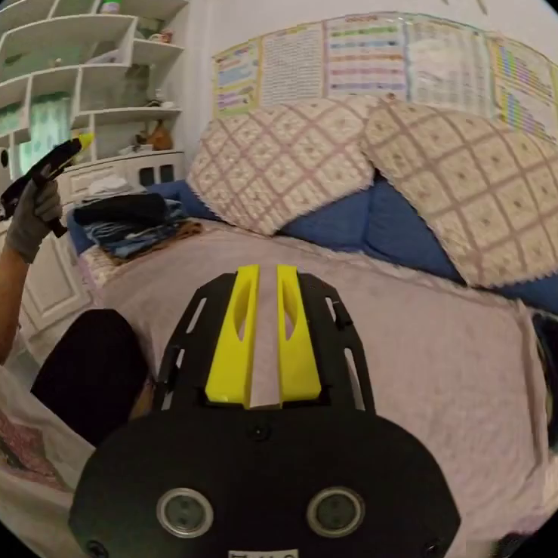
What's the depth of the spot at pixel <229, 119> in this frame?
around 103.0 centimetres
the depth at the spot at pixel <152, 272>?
around 67.4 centimetres
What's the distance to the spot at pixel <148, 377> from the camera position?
around 38.7 centimetres
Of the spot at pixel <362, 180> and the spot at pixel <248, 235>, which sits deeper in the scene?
the spot at pixel <248, 235>
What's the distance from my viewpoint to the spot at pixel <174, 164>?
around 153.1 centimetres
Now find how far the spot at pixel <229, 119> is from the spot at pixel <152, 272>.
around 100.7 centimetres
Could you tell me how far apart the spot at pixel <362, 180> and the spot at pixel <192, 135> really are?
around 156.7 centimetres
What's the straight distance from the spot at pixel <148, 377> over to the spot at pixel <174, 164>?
around 177.0 centimetres
